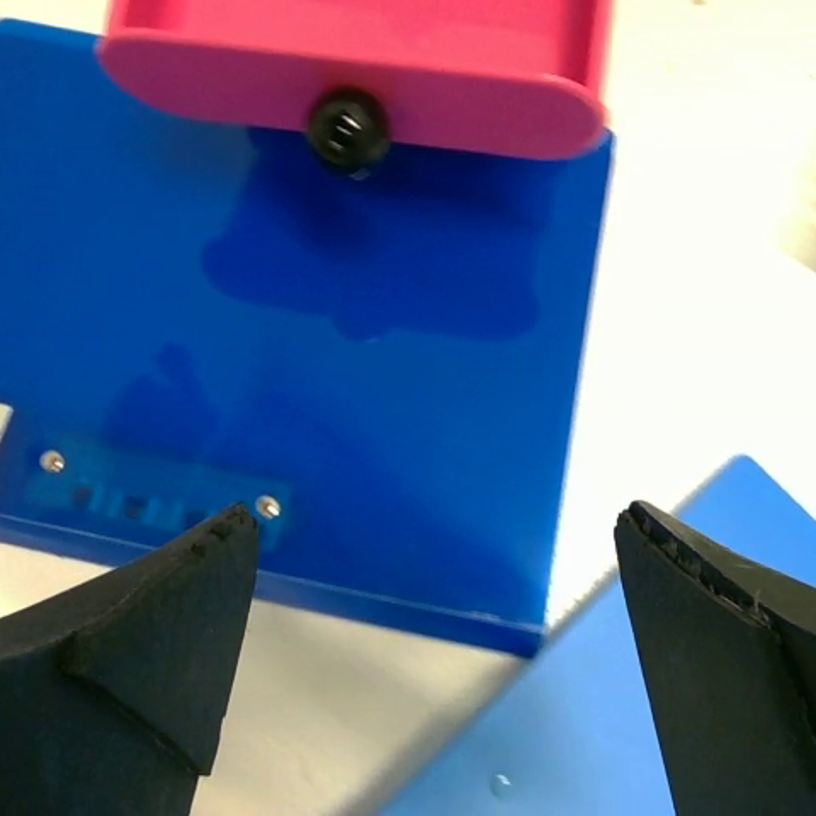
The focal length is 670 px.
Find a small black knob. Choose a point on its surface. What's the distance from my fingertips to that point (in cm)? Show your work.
Where the fingertips would meet: at (434, 517), depth ≈ 14.9 cm
Small black knob: at (345, 124), depth ≈ 21.8 cm
Ahead = object depth - fingertip depth = 21.8 - 14.9 = 6.9 cm
Right of the fingertips ≈ -3.0 cm
Down from the fingertips ≈ -11.8 cm
Distance = √(ahead² + right² + down²) = √(6.9² + (-3.0)² + (-11.8)²) = 14.0 cm
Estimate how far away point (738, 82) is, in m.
0.330
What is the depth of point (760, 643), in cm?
8.2
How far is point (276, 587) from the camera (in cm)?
25.2
